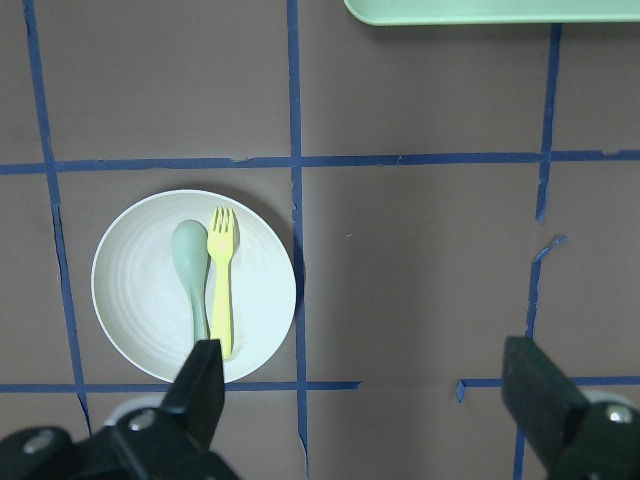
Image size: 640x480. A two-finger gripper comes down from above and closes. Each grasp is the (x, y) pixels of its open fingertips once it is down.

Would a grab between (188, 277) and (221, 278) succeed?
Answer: No

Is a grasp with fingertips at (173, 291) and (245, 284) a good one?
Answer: Yes

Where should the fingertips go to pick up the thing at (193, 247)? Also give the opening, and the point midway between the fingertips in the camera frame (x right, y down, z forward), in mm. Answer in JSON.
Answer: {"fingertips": [[167, 275], [243, 280]], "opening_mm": 76, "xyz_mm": [-123, 40, 469]}

